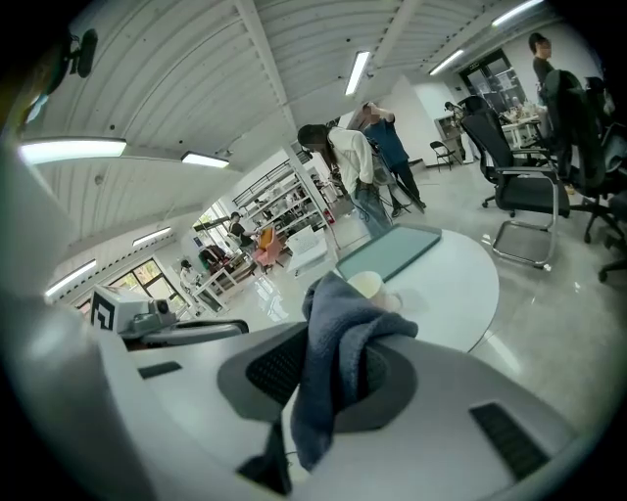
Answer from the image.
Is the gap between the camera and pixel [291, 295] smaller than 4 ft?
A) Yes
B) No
B) No
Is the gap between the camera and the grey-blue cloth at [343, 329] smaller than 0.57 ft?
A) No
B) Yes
B) Yes
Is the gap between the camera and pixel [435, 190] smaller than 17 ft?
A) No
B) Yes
B) Yes
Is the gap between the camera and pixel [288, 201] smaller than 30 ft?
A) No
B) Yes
B) Yes
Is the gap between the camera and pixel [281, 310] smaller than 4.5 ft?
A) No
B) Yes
A) No
